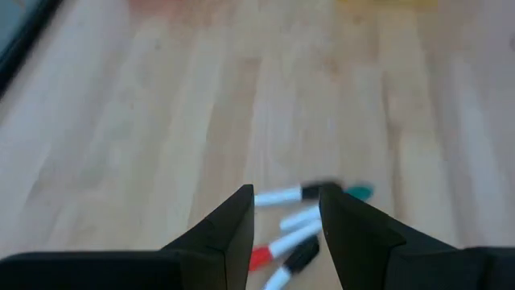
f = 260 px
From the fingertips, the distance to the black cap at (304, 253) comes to 133 mm.
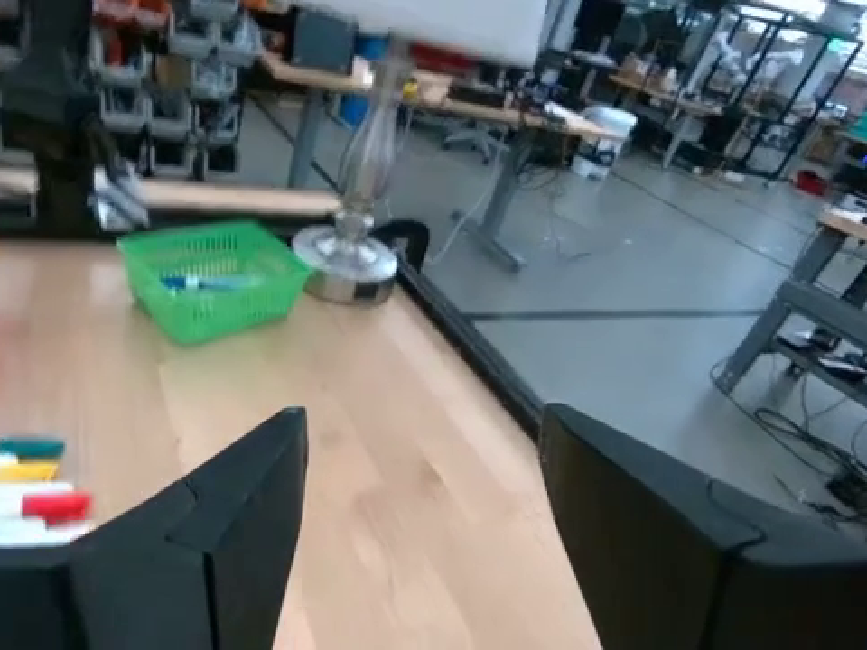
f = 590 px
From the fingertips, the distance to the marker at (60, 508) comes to 308 mm.
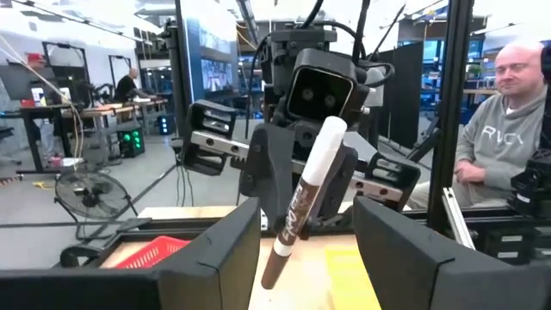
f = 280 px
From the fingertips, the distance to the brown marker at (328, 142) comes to 32 mm.
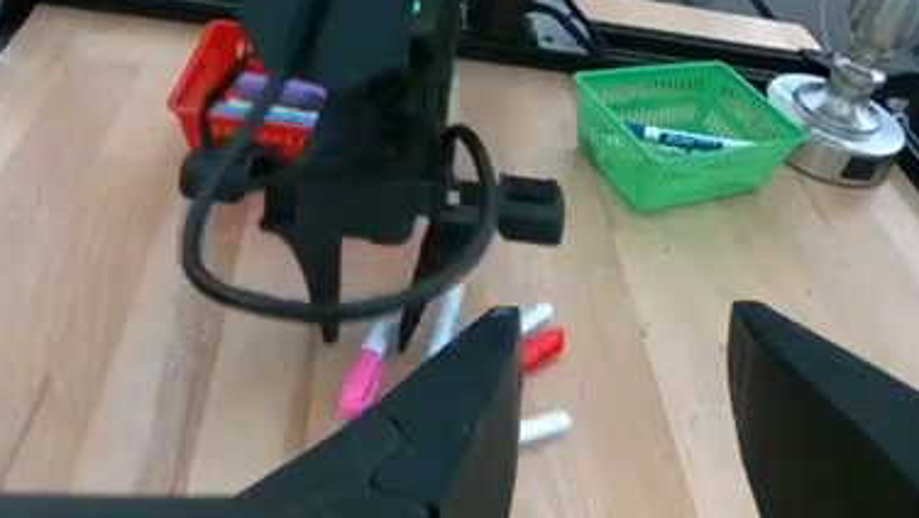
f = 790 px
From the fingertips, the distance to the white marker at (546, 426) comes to 304 mm.
